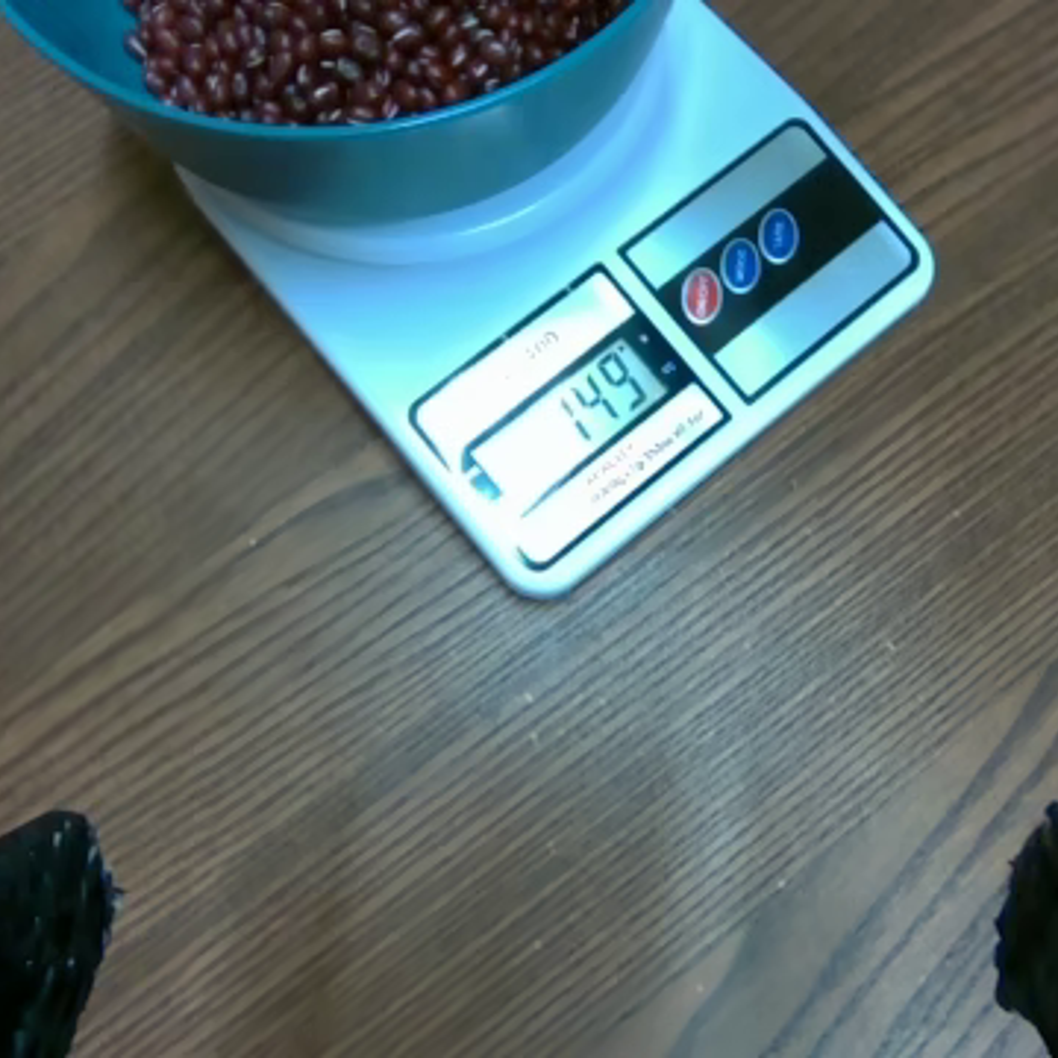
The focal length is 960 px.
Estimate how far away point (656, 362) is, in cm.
25.7
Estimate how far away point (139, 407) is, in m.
0.273
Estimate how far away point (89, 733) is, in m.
0.251
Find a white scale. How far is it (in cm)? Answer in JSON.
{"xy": [574, 333], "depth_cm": 25.7}
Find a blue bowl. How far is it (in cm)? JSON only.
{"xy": [398, 171], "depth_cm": 19.7}
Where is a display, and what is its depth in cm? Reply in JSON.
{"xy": [606, 392], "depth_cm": 25.5}
